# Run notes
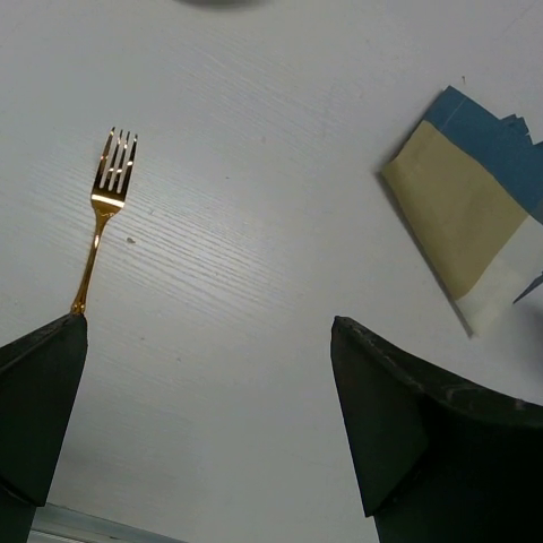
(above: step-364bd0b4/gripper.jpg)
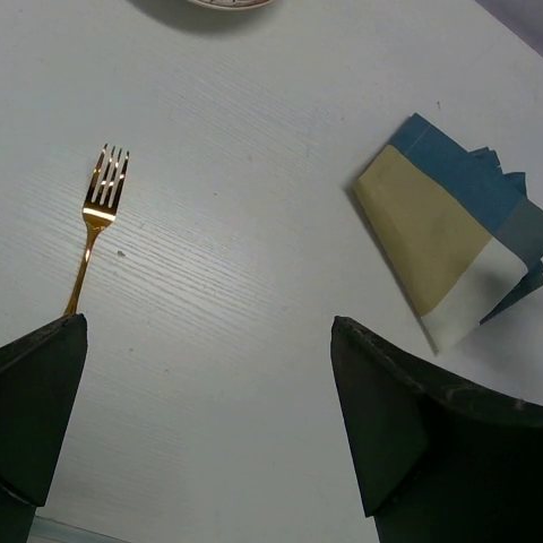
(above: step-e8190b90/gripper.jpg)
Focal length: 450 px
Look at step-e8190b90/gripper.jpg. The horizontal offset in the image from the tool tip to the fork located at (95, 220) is 0.10 metres to the left.
